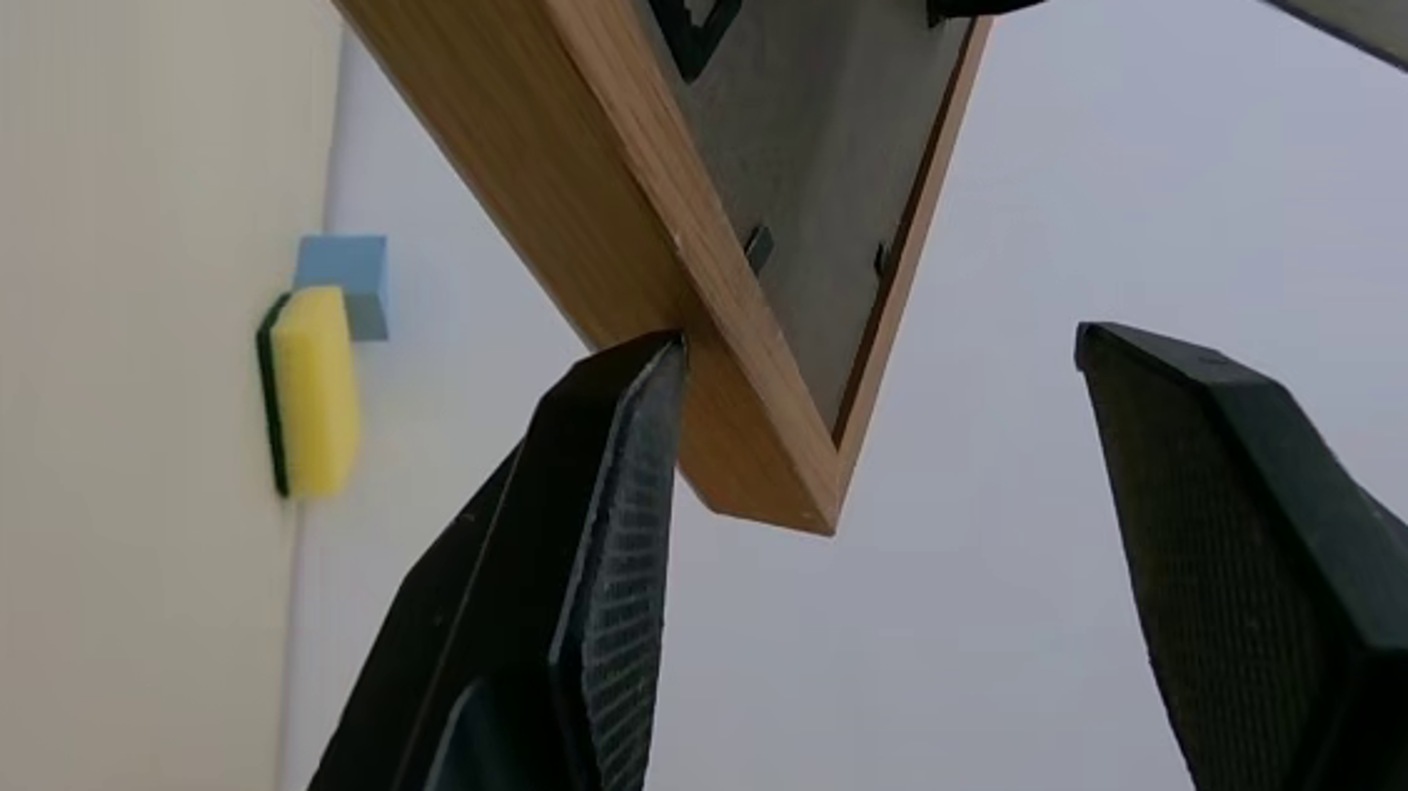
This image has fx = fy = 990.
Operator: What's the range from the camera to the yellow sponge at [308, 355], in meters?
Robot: About 0.480m from the camera.
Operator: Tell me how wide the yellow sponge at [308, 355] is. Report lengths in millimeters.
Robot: About 42mm.
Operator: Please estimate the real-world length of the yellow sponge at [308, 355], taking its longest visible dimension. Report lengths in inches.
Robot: Maybe 4.1in.
